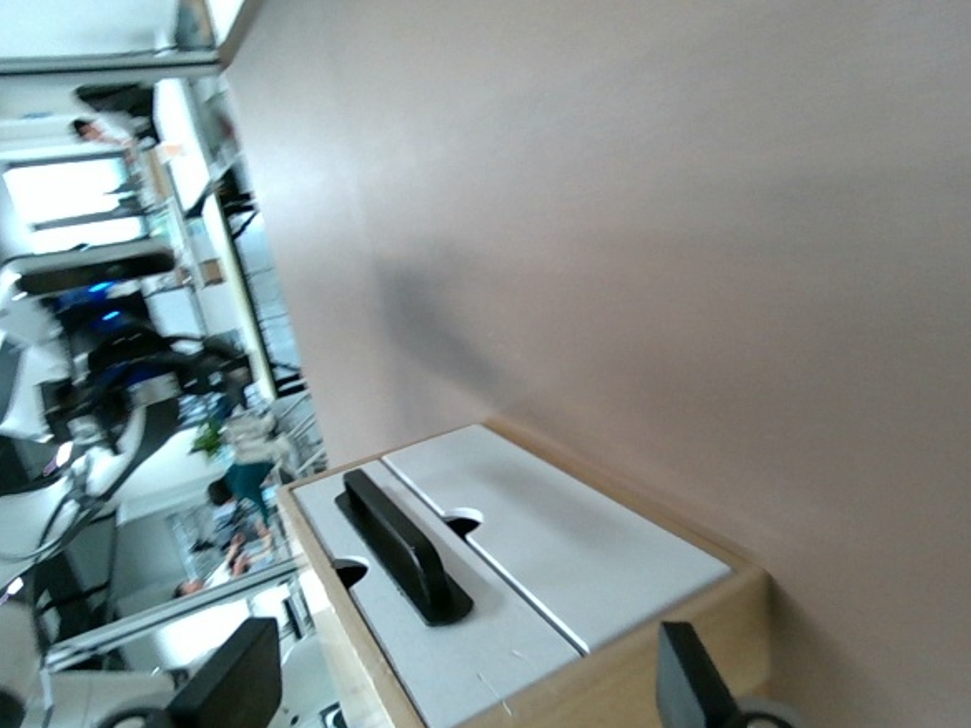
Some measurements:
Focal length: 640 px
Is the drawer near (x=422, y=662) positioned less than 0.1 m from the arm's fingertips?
No.
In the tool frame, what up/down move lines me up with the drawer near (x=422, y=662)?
0.087 m down.
